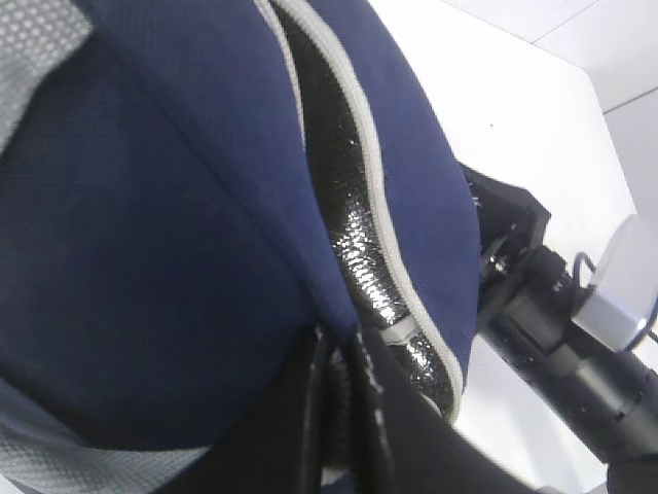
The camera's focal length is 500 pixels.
The camera sees the surface at (356, 341) at a depth of 11 centimeters.
The camera sees the surface at (589, 115) at a depth of 77 centimeters.
The camera sees the surface at (170, 389) at a depth of 11 centimeters.
The camera sees the surface at (513, 49) at a depth of 66 centimeters.
